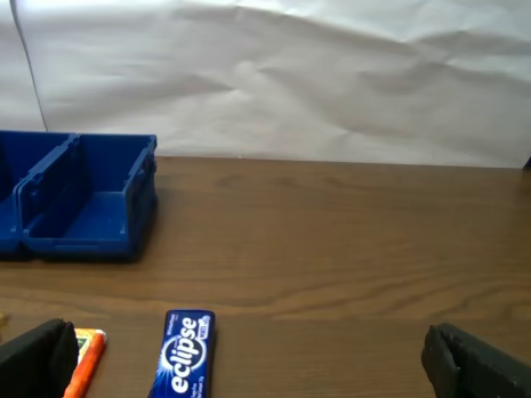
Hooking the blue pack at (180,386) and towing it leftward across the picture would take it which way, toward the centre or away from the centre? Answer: away from the centre
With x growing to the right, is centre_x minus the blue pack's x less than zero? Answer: no
